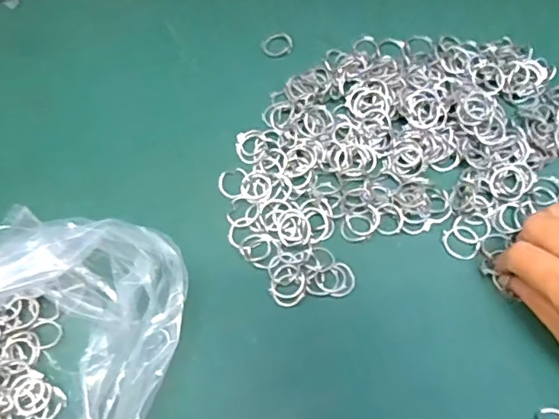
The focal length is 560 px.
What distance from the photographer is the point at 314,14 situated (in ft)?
1.451

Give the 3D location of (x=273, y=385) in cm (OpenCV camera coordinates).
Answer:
(-0.4, 10.3, 32.5)

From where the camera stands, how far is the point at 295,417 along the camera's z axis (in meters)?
0.318

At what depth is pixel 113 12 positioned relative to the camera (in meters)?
0.457

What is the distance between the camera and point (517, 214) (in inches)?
14.06

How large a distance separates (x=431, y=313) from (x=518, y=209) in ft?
0.300

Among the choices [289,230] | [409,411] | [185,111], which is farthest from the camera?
[185,111]

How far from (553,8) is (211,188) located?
11.62 inches

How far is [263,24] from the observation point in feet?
1.449

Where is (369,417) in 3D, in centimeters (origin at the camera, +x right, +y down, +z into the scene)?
(5.1, 11.8, 31.4)

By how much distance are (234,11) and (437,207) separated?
22.2cm

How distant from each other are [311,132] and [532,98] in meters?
0.156

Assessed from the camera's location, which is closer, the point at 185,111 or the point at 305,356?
the point at 305,356

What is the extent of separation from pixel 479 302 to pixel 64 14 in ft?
1.258

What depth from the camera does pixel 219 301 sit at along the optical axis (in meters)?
0.345

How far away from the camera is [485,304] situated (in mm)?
334

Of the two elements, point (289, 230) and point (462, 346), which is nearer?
point (462, 346)

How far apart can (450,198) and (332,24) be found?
0.168 metres

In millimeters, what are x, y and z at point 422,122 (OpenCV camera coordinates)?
(97, -59, 381)

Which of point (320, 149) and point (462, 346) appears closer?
point (462, 346)

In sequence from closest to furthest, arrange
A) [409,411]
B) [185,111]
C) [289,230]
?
[409,411] < [289,230] < [185,111]

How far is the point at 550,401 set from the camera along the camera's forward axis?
306 millimetres

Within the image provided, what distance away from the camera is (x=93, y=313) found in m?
0.336
